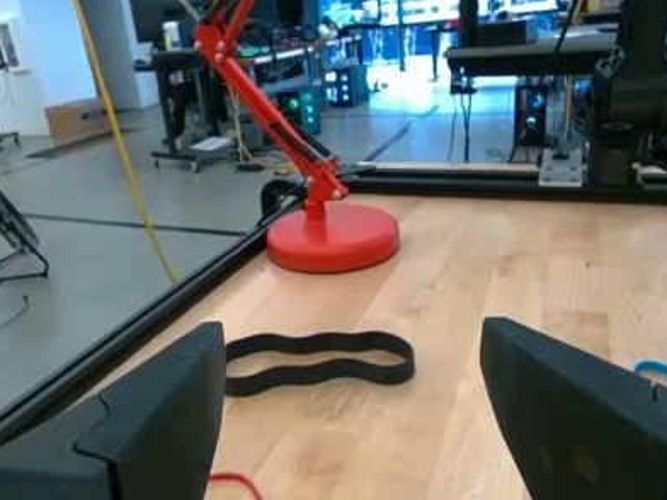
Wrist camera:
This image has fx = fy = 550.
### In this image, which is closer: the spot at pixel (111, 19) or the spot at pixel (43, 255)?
spot at pixel (43, 255)

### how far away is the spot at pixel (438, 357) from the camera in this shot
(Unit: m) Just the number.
0.41

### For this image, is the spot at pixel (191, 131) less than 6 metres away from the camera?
yes

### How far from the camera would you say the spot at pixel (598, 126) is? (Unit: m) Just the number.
0.68

